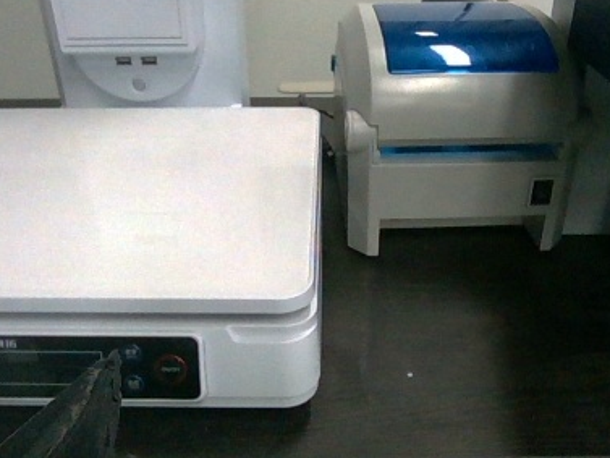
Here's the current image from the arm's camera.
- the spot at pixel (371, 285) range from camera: 49.5cm
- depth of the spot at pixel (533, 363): 41.7cm
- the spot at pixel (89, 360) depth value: 34.1cm
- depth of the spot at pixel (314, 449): 36.0cm
